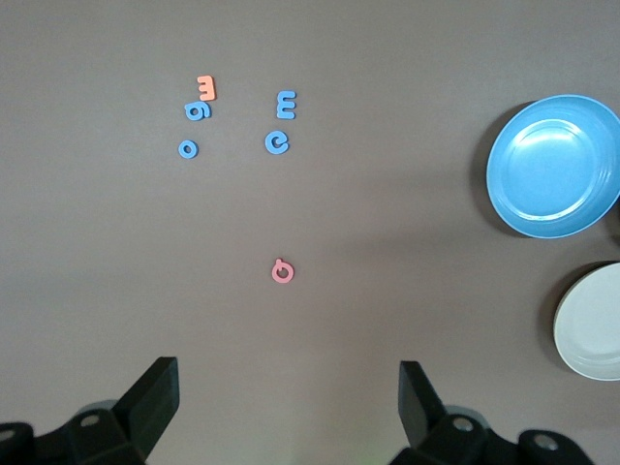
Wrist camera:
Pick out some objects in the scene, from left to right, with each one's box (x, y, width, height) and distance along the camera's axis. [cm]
blue letter: [178, 140, 21, 19]; 53.7 cm
blue letter: [185, 101, 26, 20]; 52.2 cm
orange letter: [197, 76, 19, 26]; 51.3 cm
blue letter: [264, 131, 25, 24]; 53.1 cm
pink letter: [272, 259, 22, 25]; 56.9 cm
blue letter: [276, 90, 20, 29]; 52.0 cm
blue plate: [486, 95, 134, 143]; 53.6 cm
white plate: [554, 264, 66, 117]; 58.8 cm

